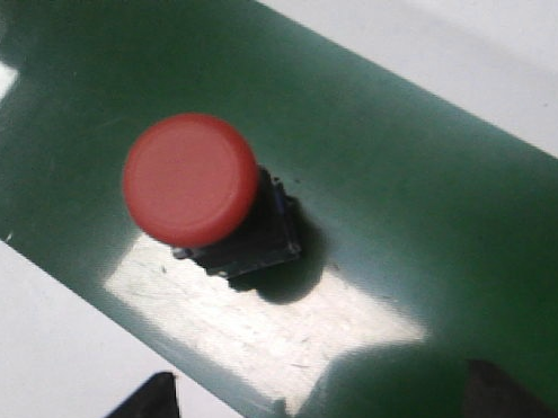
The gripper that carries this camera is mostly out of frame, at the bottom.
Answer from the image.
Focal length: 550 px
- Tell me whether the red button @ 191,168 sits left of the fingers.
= yep
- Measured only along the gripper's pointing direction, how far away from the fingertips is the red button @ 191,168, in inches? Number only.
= 0.5
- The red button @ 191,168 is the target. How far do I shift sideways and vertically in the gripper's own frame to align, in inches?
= 1.1 to the left, 1.9 up
